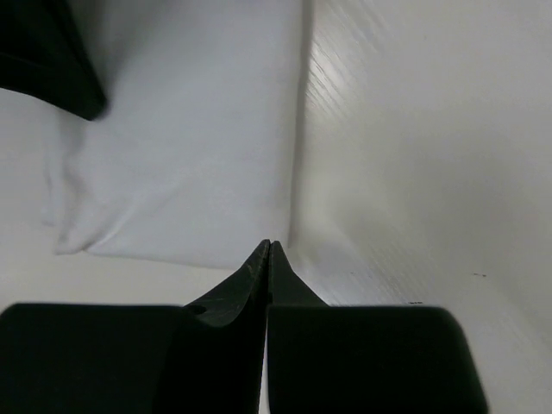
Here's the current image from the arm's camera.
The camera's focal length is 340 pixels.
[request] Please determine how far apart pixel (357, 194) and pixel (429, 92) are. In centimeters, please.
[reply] Roughly 5.8 centimeters.
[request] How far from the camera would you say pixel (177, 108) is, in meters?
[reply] Roughly 0.183 meters.
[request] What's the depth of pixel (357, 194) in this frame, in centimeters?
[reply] Roughly 17.4 centimeters.
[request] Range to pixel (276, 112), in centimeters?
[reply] Roughly 17.2 centimeters.
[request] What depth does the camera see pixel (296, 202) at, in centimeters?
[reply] Roughly 18.2 centimeters.
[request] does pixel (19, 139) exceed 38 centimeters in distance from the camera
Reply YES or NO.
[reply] NO.
